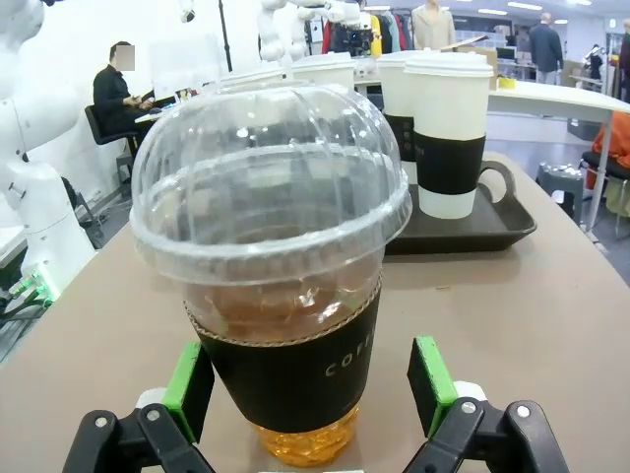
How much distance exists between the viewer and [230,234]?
76mm

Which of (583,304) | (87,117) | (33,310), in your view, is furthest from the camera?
(87,117)

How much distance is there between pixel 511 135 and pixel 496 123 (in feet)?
0.775

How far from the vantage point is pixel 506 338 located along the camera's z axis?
0.730 ft

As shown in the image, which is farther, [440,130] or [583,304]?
[440,130]

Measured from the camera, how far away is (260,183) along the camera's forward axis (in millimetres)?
75

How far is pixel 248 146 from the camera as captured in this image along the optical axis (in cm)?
7.6

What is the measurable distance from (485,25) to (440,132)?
5.980 m

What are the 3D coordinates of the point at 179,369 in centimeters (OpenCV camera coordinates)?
(-4.6, 4.1, 10.9)

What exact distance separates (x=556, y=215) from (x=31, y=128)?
2.542 ft

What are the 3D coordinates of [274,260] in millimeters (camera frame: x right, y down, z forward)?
(-8, 3, 72)

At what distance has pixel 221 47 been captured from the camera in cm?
208.0

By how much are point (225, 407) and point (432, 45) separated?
4.259 metres

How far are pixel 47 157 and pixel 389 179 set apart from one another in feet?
10.179

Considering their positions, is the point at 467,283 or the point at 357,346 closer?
the point at 357,346

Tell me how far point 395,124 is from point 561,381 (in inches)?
13.40

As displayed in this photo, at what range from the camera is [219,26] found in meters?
2.007

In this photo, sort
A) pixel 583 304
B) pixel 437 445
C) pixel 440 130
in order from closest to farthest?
1. pixel 437 445
2. pixel 583 304
3. pixel 440 130

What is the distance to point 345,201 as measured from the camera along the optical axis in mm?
76

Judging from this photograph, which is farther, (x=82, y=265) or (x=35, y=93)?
(x=82, y=265)

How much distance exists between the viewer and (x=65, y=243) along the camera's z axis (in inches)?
20.87

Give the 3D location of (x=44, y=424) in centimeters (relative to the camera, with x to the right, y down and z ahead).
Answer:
(-20.3, 13.4, 18.6)

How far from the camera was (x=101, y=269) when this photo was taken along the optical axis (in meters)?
0.372
